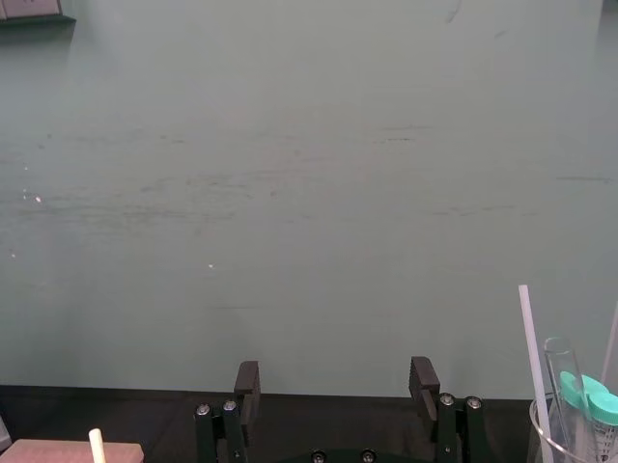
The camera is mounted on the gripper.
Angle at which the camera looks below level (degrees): 14°
